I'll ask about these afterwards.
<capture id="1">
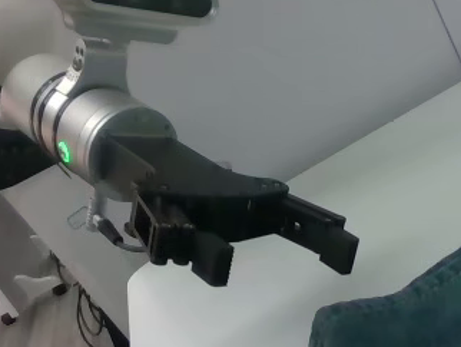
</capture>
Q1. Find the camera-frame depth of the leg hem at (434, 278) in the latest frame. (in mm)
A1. By my estimate, the leg hem at (434, 278) in the latest frame is 524mm from the camera.

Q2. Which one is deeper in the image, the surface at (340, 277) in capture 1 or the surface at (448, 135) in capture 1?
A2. Depth comparison of the surface at (448, 135) in capture 1 and the surface at (340, 277) in capture 1: the farther is the surface at (448, 135) in capture 1.

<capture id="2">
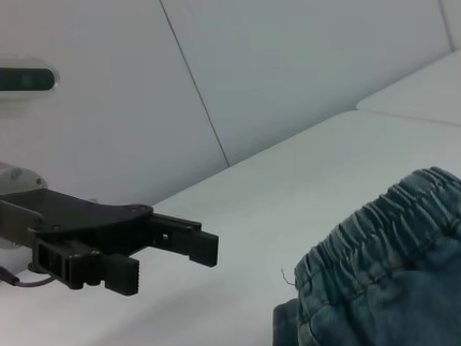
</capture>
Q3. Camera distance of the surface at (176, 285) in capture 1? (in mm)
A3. The estimated depth of the surface at (176, 285) in capture 1 from the camera is 773mm.

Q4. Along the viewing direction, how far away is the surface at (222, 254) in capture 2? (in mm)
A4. The surface at (222, 254) in capture 2 appears at a camera distance of 639mm.

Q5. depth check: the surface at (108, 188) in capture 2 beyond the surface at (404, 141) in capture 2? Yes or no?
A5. yes

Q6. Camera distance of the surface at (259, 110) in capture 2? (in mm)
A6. The photo places the surface at (259, 110) in capture 2 at a depth of 906mm.

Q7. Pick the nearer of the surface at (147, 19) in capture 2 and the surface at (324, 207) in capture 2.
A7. Between the surface at (147, 19) in capture 2 and the surface at (324, 207) in capture 2, the one closer to the camera is the surface at (324, 207) in capture 2.

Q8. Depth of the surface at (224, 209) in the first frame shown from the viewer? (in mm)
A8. The camera is separated from the surface at (224, 209) in the first frame shown by 469mm.

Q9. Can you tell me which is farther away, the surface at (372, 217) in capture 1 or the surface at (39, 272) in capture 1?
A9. Ranking the surface at (372, 217) in capture 1 and the surface at (39, 272) in capture 1 by depth, the farther comes out as the surface at (39, 272) in capture 1.

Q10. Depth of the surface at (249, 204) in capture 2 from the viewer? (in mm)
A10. The distance between the lens and the surface at (249, 204) in capture 2 is 736mm.

